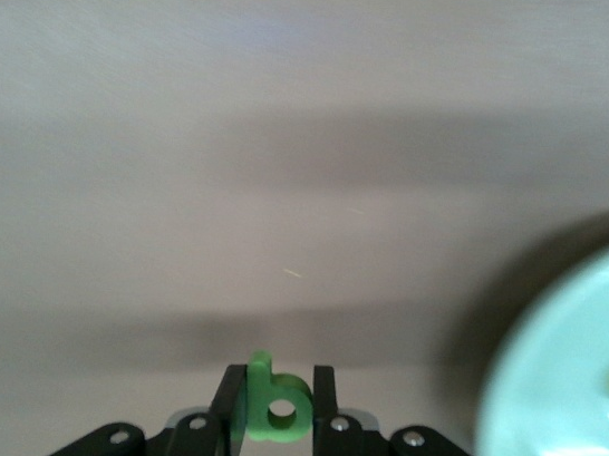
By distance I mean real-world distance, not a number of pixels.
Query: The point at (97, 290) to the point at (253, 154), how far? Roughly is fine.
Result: ~0.10 m
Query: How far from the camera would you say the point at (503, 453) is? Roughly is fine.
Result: ~0.21 m
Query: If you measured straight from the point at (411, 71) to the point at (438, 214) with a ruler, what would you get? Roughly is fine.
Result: ~0.06 m
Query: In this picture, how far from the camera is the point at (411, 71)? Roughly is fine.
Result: ~0.17 m
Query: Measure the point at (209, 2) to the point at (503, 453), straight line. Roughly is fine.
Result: ~0.24 m
